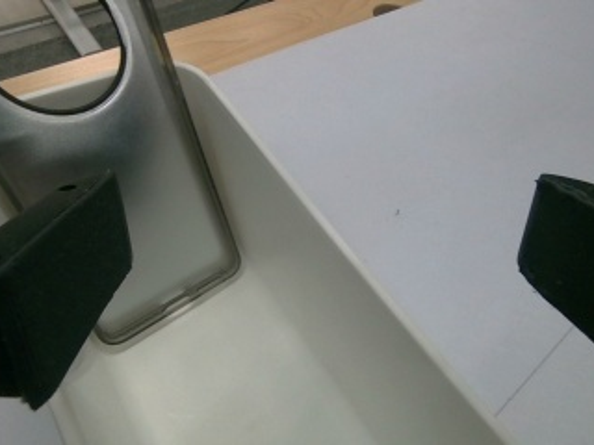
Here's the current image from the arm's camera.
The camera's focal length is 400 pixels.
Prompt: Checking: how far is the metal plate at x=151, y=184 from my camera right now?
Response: 0.186 m

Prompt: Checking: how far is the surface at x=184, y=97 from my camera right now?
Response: 0.180 m

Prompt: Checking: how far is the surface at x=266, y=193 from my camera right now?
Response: 0.166 m

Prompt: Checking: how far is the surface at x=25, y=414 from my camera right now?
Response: 0.179 m

